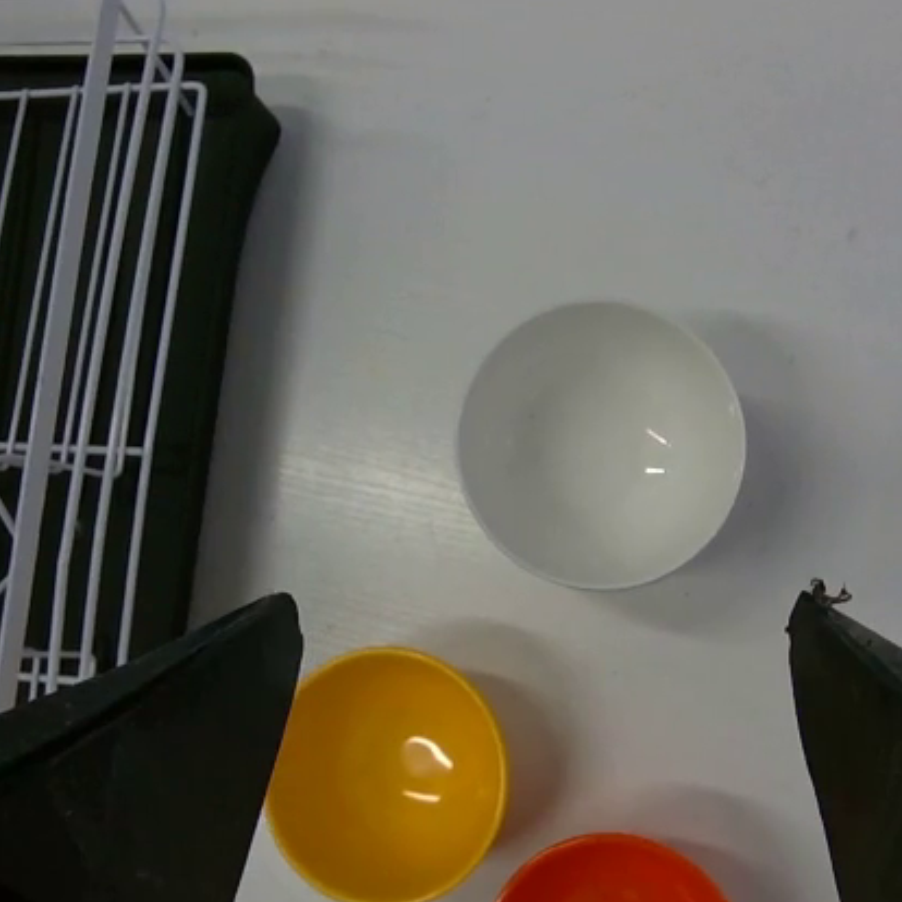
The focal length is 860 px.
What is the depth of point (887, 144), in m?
0.438
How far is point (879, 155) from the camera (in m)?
0.438
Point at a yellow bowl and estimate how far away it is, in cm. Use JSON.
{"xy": [386, 794], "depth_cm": 40.7}
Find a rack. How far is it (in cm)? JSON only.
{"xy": [14, 354], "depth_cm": 42.8}
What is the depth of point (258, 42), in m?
0.496
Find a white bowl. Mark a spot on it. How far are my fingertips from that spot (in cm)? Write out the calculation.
Where the fingertips would meet: pixel (539, 619), depth ≈ 14.9 cm
White bowl: pixel (600, 434), depth ≈ 40.6 cm
Forward = object depth − fingertip depth = 40.6 − 14.9 = 25.7 cm
Right of the fingertips ≈ 2.0 cm
Down from the fingertips ≈ -5.5 cm
Distance = √(forward² + right² + down²) = √(25.7² + 2.0² + (-5.5)²) = 26.4 cm
